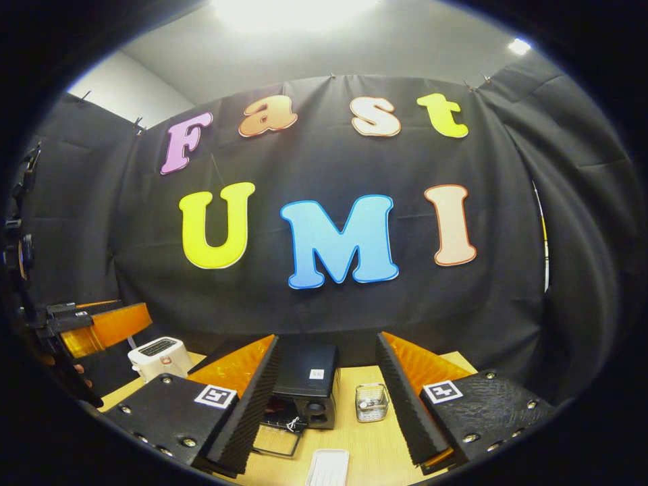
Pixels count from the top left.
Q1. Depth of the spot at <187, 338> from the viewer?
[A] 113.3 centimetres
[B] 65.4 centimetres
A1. B

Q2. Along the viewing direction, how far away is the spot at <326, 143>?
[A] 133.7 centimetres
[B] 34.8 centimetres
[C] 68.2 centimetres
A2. C

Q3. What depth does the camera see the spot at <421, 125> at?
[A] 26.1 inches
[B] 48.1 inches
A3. A

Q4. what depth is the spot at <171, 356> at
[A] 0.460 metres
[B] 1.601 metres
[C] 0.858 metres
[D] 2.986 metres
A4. A

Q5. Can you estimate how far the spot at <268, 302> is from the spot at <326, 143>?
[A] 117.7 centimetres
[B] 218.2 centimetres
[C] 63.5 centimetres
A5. C

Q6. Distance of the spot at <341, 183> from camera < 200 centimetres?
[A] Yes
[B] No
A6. A

